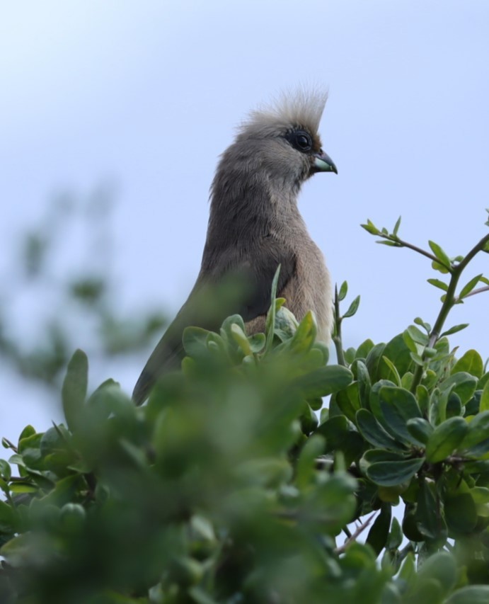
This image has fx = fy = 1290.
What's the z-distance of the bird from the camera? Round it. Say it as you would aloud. Fifty-four centimetres.
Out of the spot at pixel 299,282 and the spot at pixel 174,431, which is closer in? The spot at pixel 174,431.
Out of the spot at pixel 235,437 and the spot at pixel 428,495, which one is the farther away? The spot at pixel 428,495.
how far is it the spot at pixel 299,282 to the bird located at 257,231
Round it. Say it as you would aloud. Four centimetres.
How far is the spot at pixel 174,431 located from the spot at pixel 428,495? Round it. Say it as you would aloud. Nine centimetres.
